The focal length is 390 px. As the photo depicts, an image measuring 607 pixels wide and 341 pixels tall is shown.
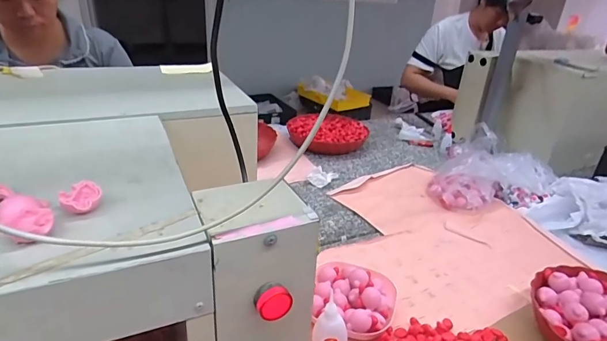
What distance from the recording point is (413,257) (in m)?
0.717

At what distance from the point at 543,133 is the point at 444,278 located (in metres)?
0.698

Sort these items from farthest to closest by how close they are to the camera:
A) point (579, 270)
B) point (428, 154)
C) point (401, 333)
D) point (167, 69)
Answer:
point (428, 154)
point (167, 69)
point (579, 270)
point (401, 333)

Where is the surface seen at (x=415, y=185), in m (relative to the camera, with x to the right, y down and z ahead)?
(0.283, 0.037, 0.976)

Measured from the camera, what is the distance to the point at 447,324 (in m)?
0.575

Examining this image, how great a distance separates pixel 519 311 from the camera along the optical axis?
0.609 meters

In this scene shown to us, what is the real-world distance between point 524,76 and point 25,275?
1.230 m

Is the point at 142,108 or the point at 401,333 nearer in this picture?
the point at 401,333

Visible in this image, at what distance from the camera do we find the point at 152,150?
41.7cm

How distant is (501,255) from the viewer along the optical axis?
0.749 metres

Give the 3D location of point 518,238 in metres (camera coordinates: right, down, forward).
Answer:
(0.439, 0.138, 0.790)

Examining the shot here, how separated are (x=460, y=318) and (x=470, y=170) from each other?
16.86 inches

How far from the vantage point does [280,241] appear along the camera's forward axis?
28.9cm

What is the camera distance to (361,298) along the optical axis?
566 millimetres

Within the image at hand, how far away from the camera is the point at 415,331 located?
1.813 feet

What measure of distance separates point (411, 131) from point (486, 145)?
29.9 centimetres

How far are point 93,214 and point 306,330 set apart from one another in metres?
0.206

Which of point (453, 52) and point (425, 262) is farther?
point (453, 52)

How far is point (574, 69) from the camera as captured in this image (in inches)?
40.25

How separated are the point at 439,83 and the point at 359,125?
731mm

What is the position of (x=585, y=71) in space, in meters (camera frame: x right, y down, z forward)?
(0.738, -0.260, 1.013)

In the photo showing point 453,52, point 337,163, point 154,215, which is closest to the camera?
point 154,215

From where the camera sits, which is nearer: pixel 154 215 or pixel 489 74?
pixel 154 215
